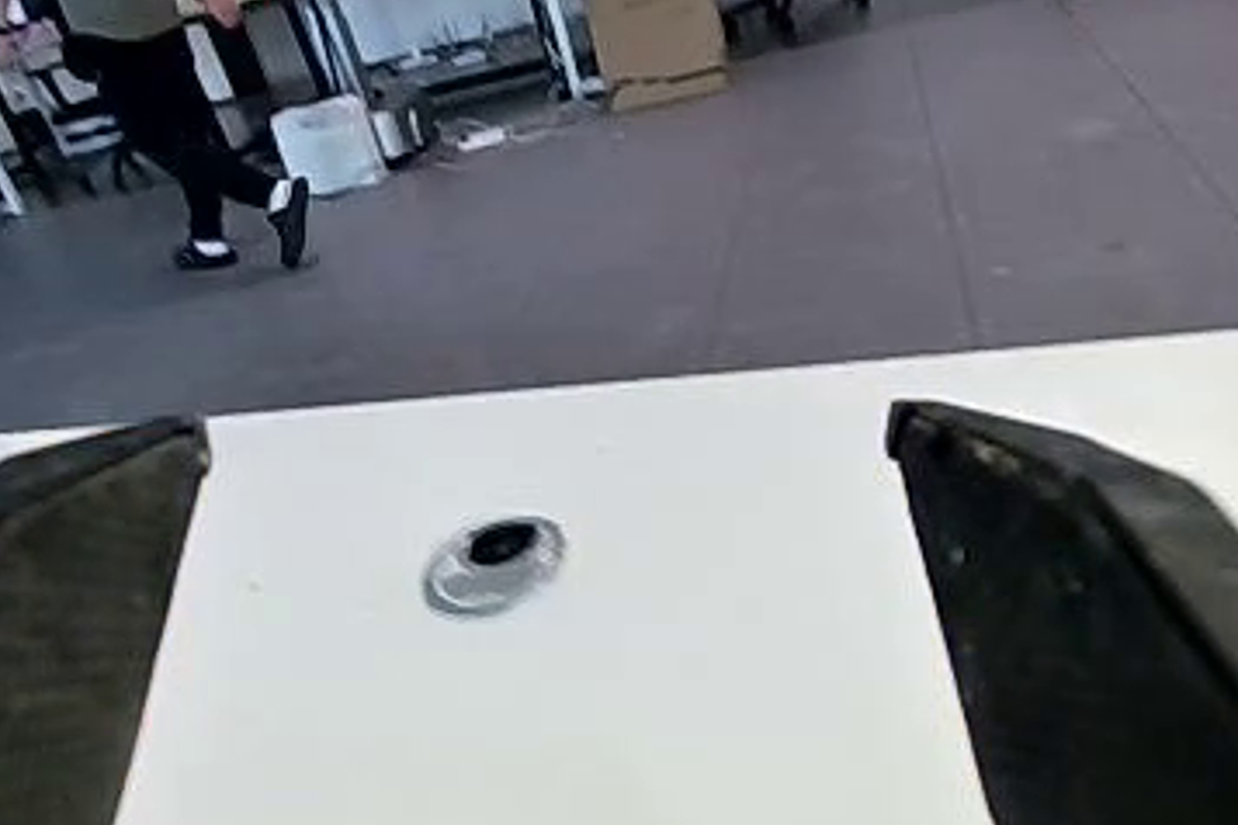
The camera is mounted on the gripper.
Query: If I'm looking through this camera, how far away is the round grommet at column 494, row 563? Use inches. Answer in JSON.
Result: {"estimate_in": 14.5}
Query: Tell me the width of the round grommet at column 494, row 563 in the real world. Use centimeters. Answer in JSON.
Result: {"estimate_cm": 5.1}
